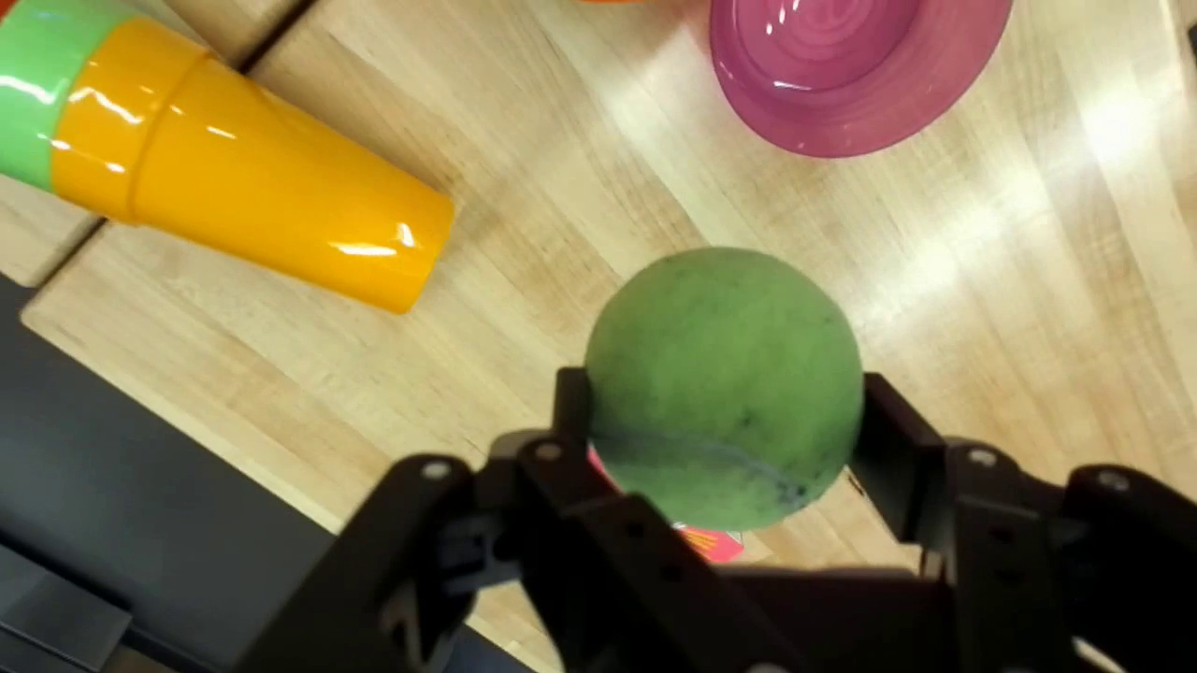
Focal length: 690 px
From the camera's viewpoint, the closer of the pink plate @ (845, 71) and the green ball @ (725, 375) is the green ball.
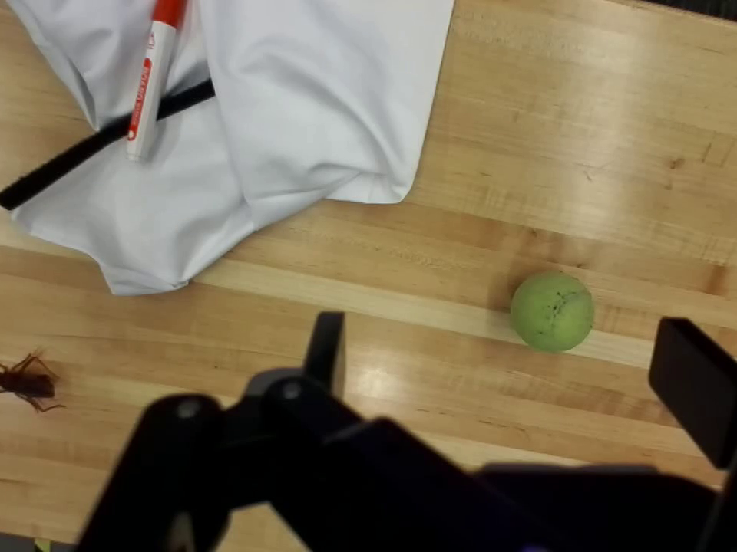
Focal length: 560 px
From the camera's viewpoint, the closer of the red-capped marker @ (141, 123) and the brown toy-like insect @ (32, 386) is the red-capped marker.
